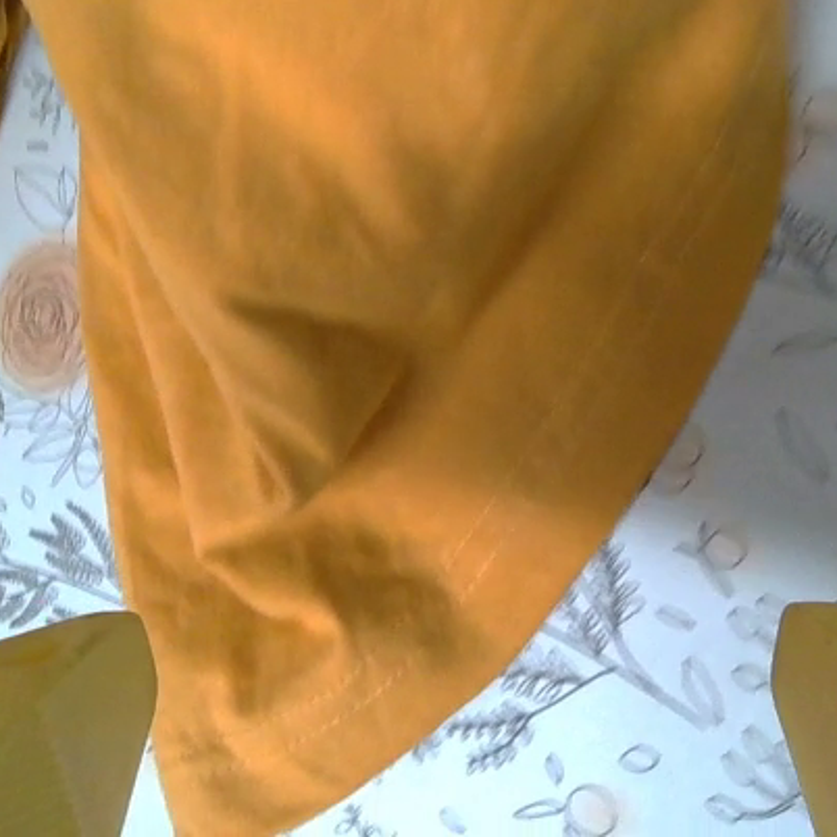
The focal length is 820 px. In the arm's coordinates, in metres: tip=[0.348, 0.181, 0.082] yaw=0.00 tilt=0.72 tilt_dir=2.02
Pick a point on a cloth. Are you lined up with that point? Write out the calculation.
Cloth: at (450, 180)
Going straight down, the gripper lands at: (585, 586)
Offset right in the picture ≈ -0.008 m
Offset up in the picture ≈ 0.066 m
Picture right, in the arm's axes = (cos(yaw), sin(yaw)) = (cos(0.00), sin(0.00)) = (1.000, 0.000)
Picture up, in the arm's axes = (-sin(yaw), cos(yaw)) = (0.000, 1.000)
Move = offset right · picture right + offset up · picture up = -0.008 · (1.000, 0.000) + 0.066 · (0.000, 1.000) = (-0.008, 0.066) m
Goal = tip + move = (0.348, 0.181) + (-0.008, 0.066) = (0.340, 0.247) m
Distance to move = √((-0.008)² + 0.066²) = 0.066 m
Lined up (within 0.02 m)? 0.066 ≥ 0.02, so no
